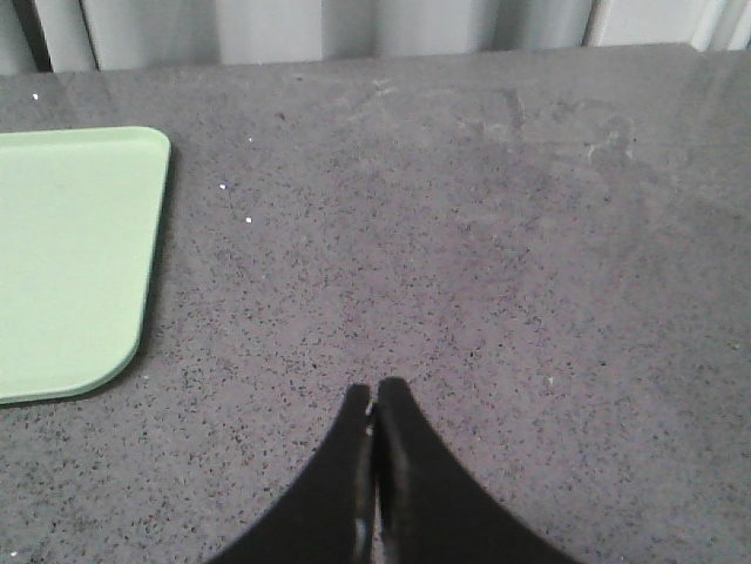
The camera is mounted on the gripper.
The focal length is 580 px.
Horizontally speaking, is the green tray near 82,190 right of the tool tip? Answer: no
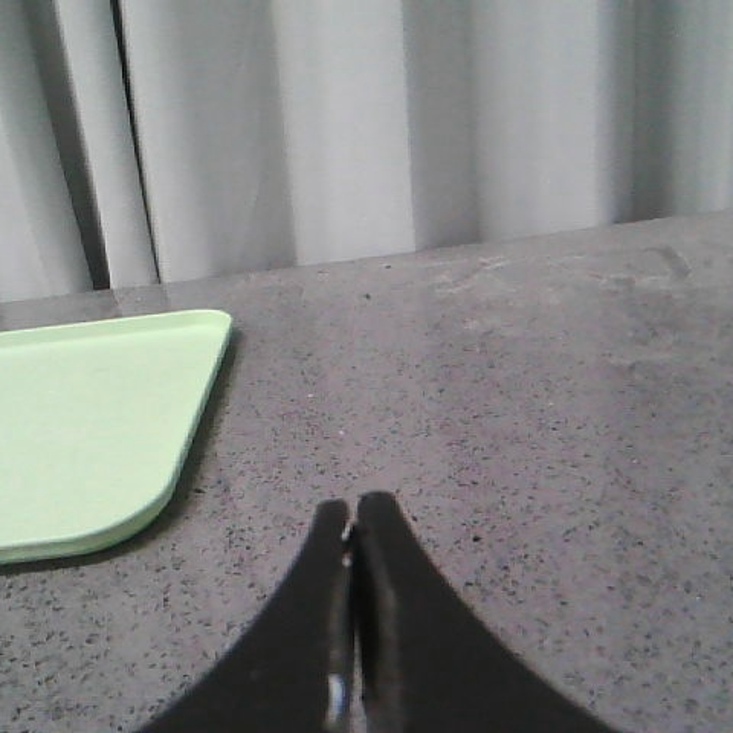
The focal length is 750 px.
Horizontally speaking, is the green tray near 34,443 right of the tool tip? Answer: no
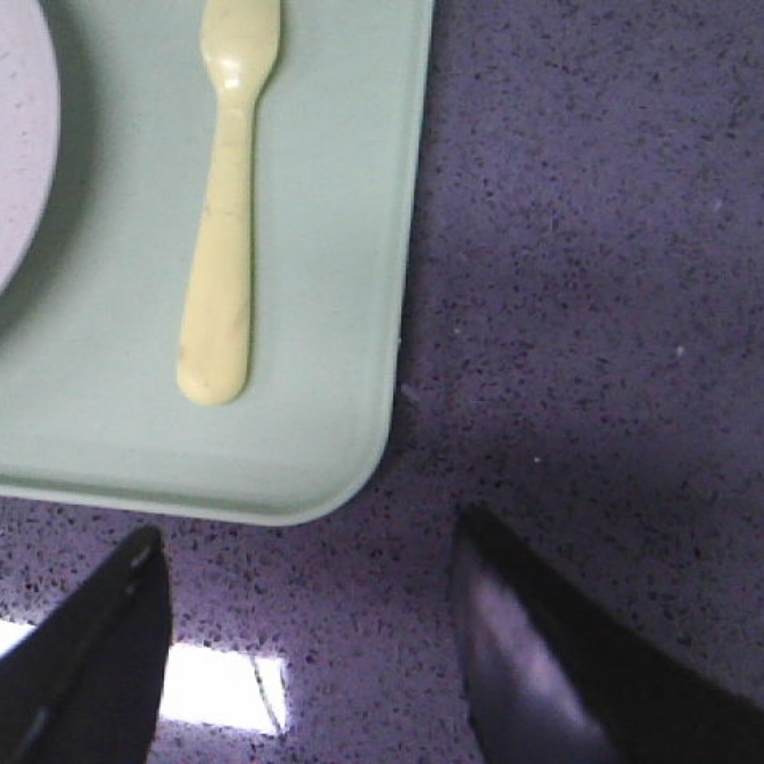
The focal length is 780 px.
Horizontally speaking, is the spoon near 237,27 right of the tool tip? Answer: no
